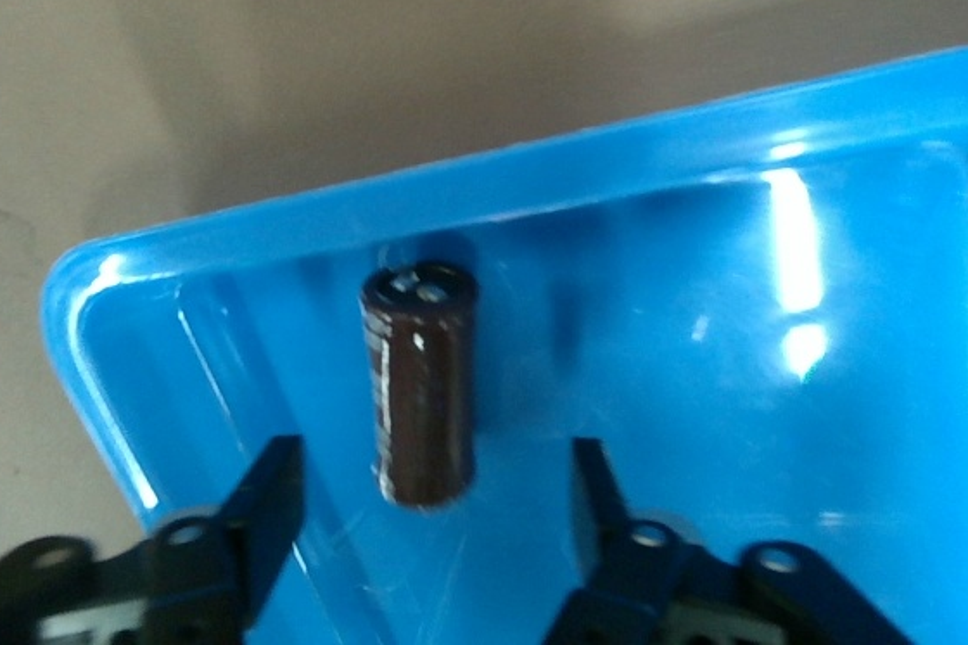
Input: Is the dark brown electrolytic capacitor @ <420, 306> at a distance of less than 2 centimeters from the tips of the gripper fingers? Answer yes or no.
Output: No.
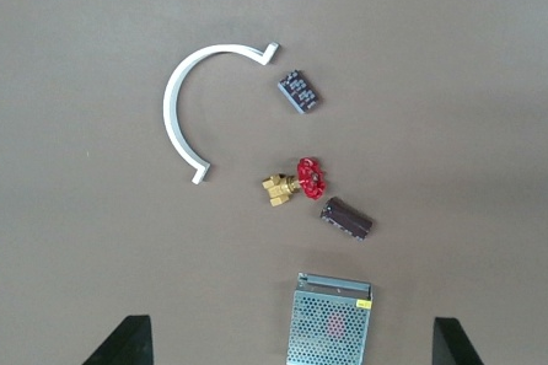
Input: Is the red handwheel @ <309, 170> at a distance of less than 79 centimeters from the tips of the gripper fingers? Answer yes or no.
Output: Yes.
